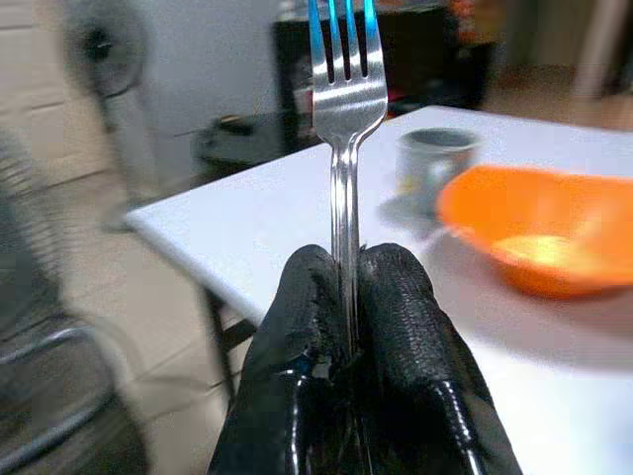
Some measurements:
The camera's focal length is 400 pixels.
farther item, the orange bowl at [538, 233] vs the spot at [116, 381] ... the spot at [116, 381]
fork position in the image ... [344, 110]
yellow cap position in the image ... no yellow cap in view
sensor-to-spot at [534, 354] distance ... 26.7 cm
the spot at [432, 115] distance to camera ... 81.7 cm
pixel of the grey cup ... [431, 164]
